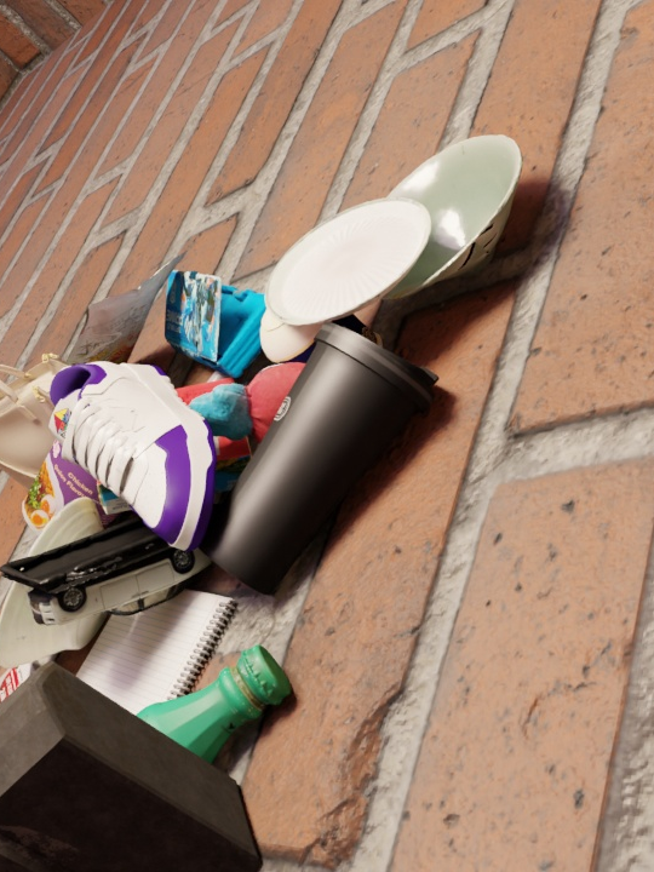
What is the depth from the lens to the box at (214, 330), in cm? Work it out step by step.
Edges: (216, 276), (216, 371)
True size across the line of sight: about 10.1 cm
Size in the image = 371 - 276 = 95 px
Focal length: about 1110 px
Distance = focal length * true size / size in the image = 1110 * 10.1 / 95 = 118.0 cm
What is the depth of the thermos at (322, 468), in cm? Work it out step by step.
Edges: (386, 349), (250, 589)
True size across the line of sight: about 22.1 cm
Size in the image = sqrt((386 - 250)^2 + (589 - 349)^2) = 276 px
Distance = focal length * true size / size in the image = 1110 * 22.1 / 276 = 88.9 cm
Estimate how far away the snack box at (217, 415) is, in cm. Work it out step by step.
Edges: (113, 516), (245, 387)
True size across the line of sight: about 17.8 cm
Size in the image = sqrt((245 - 113)^2 + (516 - 387)^2) = 185 px
Distance = focal length * true size / size in the image = 1110 * 17.8 / 185 = 106.8 cm
